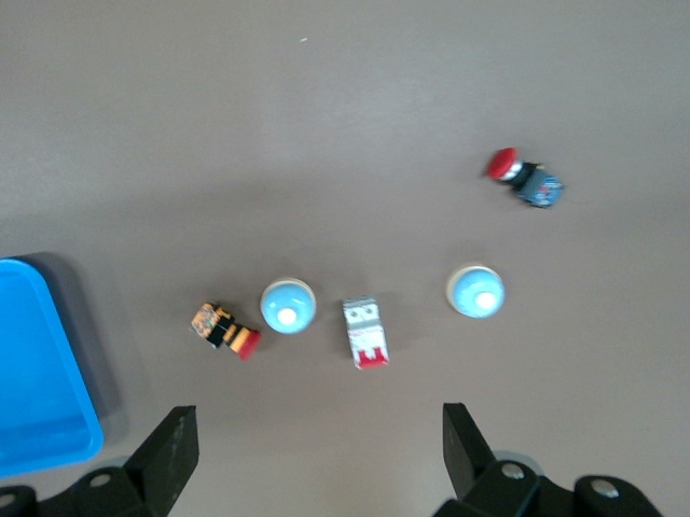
Input: How far from the surface at (424, 114) is the surface at (26, 116)? In millimetres, please. Return JSON.
Output: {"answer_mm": 424}
Input: Can you tell if the surface at (207, 315) is more than 650 mm away from the camera? Return JSON.
Output: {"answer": false}
Input: The surface at (424, 114) and the surface at (544, 418): which of them is farther from the lens? Return JSON.
Output: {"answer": "surface at (544, 418)"}
Input: How far does the surface at (591, 374) lie from the point of view of this shot? In millimetres, please. Return JSON.
Output: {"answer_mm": 558}
Input: Depth to the surface at (512, 60), please. In millimetres, please. Return JSON.
Output: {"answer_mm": 449}
